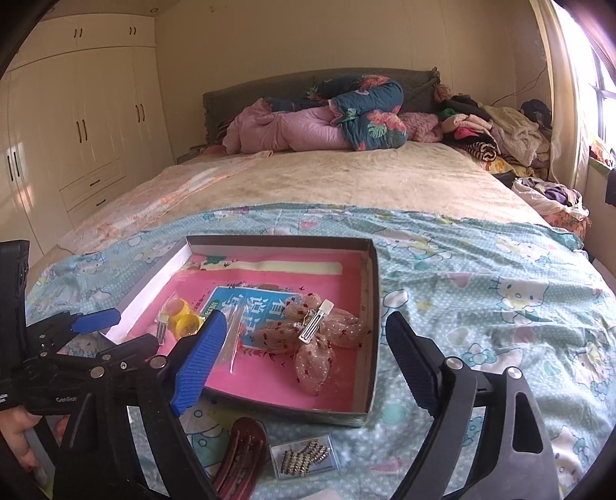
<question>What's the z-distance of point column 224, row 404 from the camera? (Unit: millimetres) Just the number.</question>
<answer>160</answer>
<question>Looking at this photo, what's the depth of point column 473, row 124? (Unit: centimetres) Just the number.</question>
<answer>104.8</answer>
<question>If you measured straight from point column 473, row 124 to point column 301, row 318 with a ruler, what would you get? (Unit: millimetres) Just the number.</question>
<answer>1613</answer>
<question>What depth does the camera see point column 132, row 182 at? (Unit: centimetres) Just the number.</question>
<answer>192.8</answer>
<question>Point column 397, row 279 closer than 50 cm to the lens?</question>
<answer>Yes.</answer>
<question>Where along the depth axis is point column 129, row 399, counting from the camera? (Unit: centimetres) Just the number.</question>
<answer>6.1</answer>
